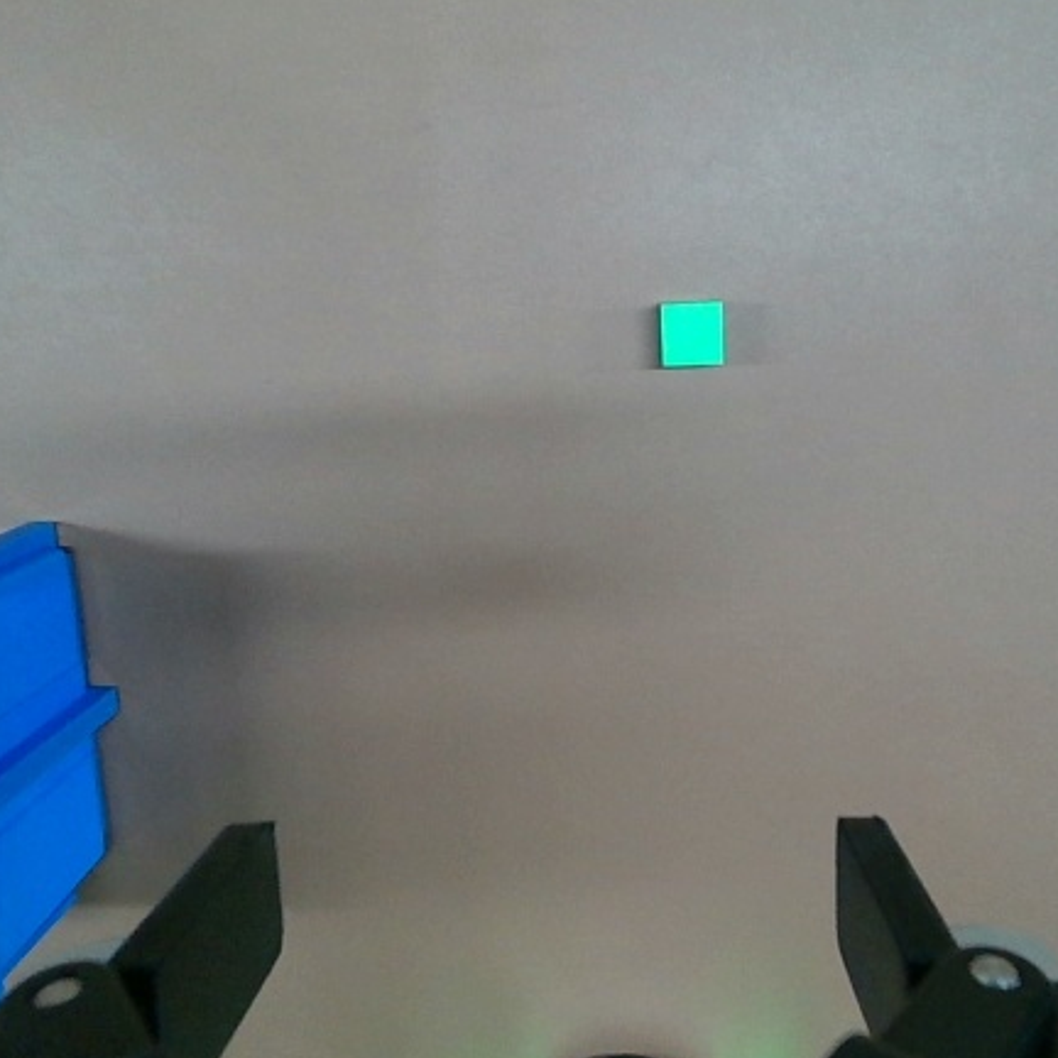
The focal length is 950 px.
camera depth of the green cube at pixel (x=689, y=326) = 0.548 m
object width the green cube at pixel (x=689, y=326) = 0.037 m
